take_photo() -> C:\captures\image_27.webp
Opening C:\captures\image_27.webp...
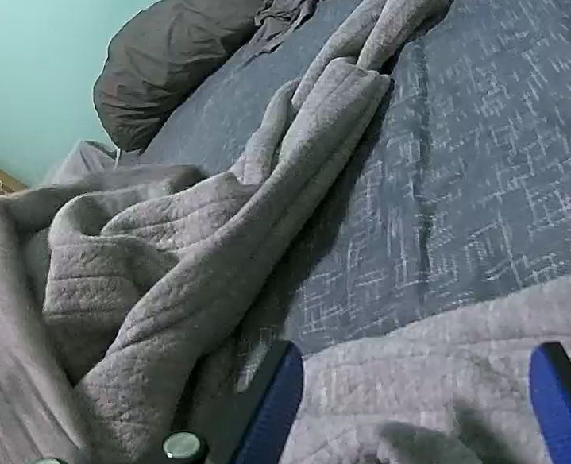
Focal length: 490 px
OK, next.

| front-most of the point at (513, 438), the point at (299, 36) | The point at (513, 438). |
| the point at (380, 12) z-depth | 38cm. |
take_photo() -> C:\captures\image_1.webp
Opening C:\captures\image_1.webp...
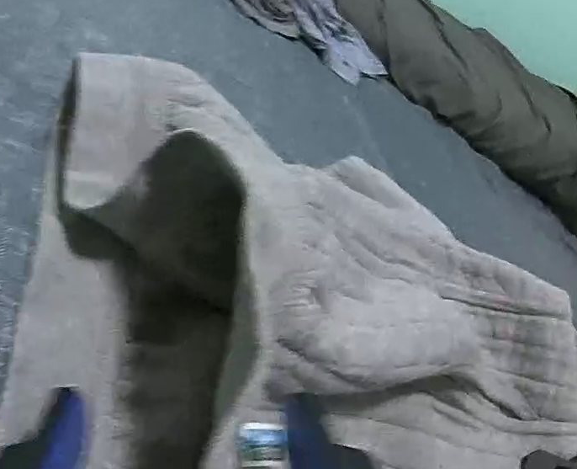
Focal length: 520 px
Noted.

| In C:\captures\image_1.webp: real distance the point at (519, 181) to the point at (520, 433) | 104cm. |
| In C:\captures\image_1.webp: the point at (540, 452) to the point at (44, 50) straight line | 38cm. |
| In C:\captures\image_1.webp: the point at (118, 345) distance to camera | 19cm. |
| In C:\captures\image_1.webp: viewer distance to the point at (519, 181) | 116cm. |
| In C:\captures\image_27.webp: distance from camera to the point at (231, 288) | 28cm. |
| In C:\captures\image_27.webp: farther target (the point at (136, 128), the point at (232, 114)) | The point at (136, 128). |
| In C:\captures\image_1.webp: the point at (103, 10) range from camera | 39cm. |
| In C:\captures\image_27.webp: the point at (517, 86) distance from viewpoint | 23cm. |
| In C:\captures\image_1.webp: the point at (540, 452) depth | 24cm. |
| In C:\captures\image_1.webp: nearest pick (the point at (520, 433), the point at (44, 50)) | The point at (520, 433). |
